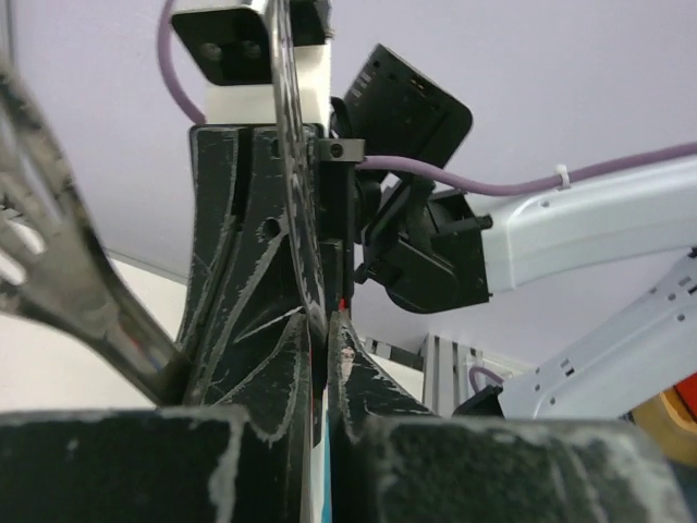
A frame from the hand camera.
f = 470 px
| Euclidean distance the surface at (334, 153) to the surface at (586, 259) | 19.3 centimeters |
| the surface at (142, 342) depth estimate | 13.3 centimeters |
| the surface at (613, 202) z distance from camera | 29.2 centimeters |
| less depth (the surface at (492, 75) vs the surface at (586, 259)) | the surface at (586, 259) |
